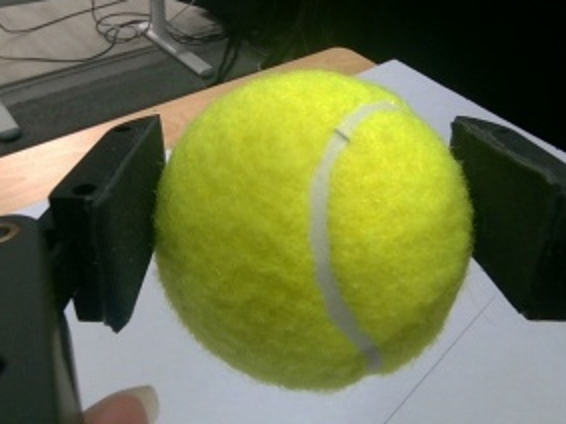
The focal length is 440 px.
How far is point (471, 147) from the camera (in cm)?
9.9
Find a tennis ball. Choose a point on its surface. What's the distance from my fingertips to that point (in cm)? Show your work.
Where the fingertips would meet: at (297, 165), depth ≈ 10.8 cm
Tennis ball: at (315, 209), depth ≈ 6.0 cm
Ahead = object depth - fingertip depth = 6.0 - 10.8 = -4.8 cm
Right of the fingertips ≈ 0.0 cm
Down from the fingertips ≈ 0.8 cm
Straight-line distance = √(ahead² + right² + down²) = √((-4.8)² + 0.0² + 0.8²) = 4.9 cm
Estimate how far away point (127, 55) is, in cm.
197.2
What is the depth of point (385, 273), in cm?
6.4
